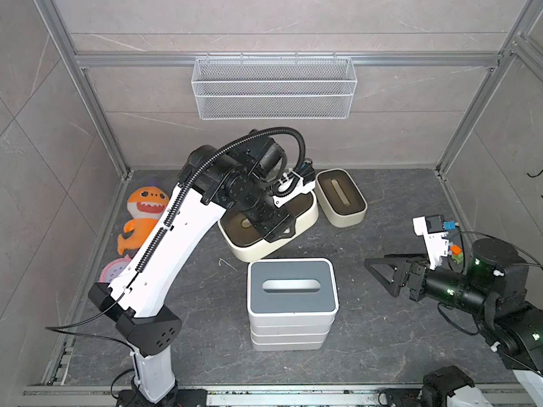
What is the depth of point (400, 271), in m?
0.55
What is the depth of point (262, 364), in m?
0.81
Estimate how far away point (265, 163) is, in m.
0.53
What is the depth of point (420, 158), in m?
1.27
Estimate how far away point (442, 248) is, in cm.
57.0
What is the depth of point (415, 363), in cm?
81.7
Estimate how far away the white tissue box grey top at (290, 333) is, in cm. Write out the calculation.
True size ~ 17.5 cm
Endpoints: (250, 334), (329, 332)
Size in the image = sqrt((329 - 250)**2 + (334 - 332)**2) = 79 px
Focal length ~ 330 px
Distance from the camera = focal length * true size / size in the image = 330 * 17.5 / 79 = 73.1 cm
